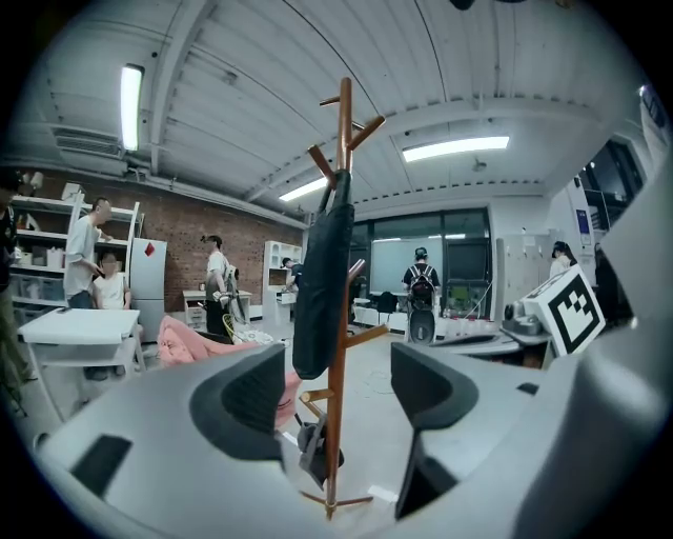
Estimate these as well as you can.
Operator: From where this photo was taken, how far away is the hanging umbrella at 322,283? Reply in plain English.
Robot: By my estimate, the hanging umbrella at 322,283 is 0.21m from the camera.
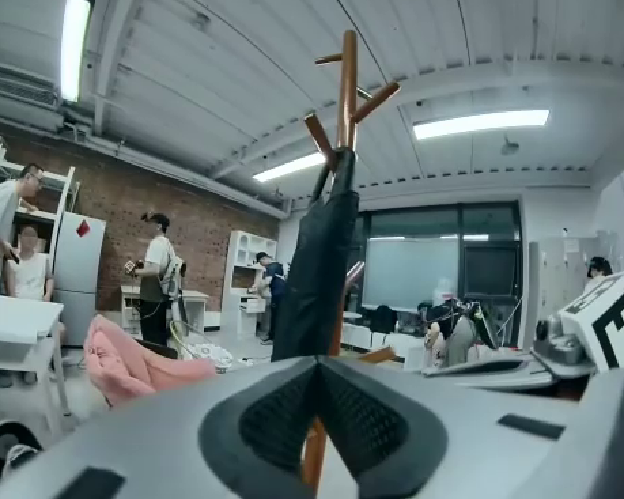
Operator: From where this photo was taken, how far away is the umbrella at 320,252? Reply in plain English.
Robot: By my estimate, the umbrella at 320,252 is 0.21m from the camera.
